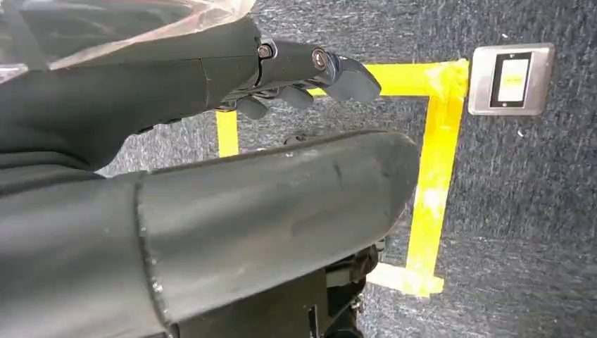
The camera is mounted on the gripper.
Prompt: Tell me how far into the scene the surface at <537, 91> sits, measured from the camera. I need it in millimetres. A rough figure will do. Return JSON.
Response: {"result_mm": 532}

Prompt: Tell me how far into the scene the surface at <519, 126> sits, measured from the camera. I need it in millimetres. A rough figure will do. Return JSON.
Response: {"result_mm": 558}

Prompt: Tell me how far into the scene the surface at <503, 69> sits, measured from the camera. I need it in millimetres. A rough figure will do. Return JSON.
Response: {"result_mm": 540}

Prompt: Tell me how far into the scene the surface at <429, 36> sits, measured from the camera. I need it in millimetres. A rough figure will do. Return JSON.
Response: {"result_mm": 571}

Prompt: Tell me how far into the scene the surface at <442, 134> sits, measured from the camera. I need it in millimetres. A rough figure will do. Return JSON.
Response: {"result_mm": 608}

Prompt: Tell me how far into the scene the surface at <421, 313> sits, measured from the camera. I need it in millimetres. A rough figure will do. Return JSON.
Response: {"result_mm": 735}

